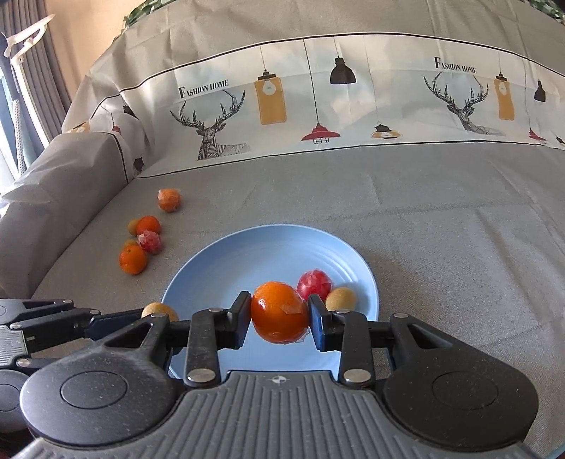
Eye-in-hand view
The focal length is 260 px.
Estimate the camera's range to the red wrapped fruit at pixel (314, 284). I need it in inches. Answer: 9
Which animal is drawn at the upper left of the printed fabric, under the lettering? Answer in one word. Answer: Deer
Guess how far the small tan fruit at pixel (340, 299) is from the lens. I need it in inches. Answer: 8
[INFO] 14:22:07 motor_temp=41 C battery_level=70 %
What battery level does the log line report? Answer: The log line reports a battery level of 70%.
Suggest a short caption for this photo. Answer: Robot gripper holding an orange fruit
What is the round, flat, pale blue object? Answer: It is a plate.
